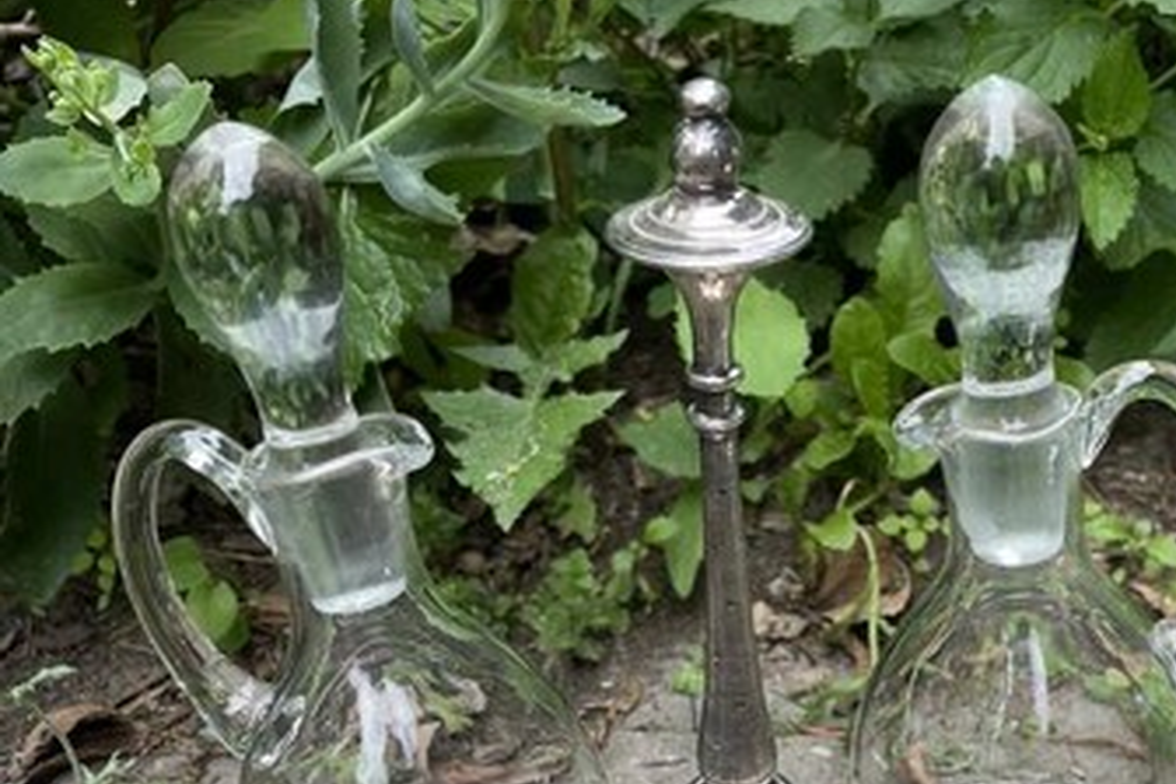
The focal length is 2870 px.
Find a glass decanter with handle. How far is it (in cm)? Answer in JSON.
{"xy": [369, 691], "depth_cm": 60.5}
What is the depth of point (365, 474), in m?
0.557
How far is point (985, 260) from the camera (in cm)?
53.7
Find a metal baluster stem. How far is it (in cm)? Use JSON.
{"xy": [736, 687], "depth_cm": 60.9}
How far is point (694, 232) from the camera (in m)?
0.540
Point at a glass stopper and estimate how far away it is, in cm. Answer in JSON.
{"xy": [1002, 225], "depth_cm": 53.1}
